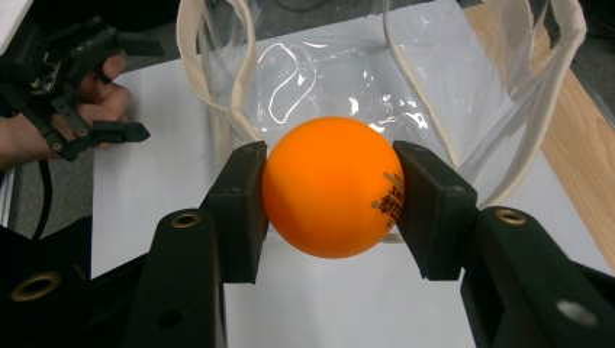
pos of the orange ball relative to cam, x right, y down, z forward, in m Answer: (0.007, 0.000, 0.087)
